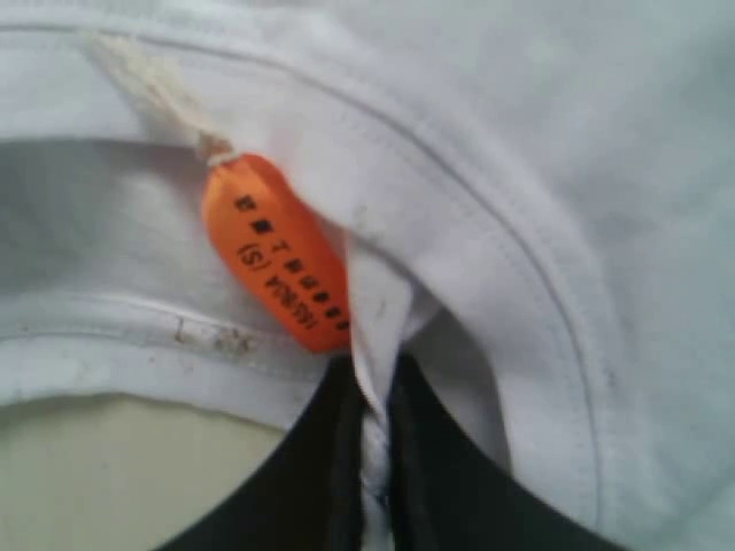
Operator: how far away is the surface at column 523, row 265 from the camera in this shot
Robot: 4.2 inches.
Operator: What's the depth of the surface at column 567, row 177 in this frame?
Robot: 4.3 inches.
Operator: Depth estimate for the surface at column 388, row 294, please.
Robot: 4.1 inches.
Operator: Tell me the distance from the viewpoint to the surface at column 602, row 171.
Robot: 4.3 inches.
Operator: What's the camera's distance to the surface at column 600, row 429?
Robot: 4.5 inches.
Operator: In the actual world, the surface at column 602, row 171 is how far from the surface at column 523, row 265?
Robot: 0.9 inches.
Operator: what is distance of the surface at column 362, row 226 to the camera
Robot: 4.0 inches.
